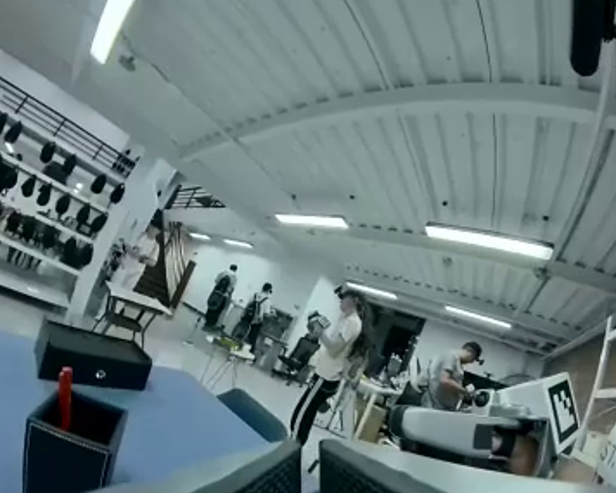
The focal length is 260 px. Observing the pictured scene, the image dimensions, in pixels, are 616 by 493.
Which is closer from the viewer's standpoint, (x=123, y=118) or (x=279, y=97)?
(x=279, y=97)

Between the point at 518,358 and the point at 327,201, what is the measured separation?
180.58 inches

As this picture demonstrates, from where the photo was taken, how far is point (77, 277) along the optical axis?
257.9 cm

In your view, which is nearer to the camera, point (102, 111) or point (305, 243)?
point (102, 111)

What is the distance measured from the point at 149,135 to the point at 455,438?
167.17 inches

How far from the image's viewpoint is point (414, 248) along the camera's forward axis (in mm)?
3491

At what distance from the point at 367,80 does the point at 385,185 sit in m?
1.232

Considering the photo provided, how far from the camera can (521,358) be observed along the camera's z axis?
384.6cm

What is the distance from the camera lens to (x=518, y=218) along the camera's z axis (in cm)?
225.7

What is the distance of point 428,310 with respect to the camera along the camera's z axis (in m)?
4.574

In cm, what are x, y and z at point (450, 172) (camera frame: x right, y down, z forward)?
(127.8, -72.5, 226.6)

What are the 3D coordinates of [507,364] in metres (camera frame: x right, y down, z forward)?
(3.880, 2.037, 3.912)

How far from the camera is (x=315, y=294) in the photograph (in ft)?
15.713

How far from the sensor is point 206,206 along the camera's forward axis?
16.411 ft

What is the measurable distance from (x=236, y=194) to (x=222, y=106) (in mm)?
1831

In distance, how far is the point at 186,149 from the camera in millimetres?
3574

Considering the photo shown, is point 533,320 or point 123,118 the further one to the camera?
point 533,320

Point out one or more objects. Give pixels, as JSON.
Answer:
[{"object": "holder", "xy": [71, 455]}]
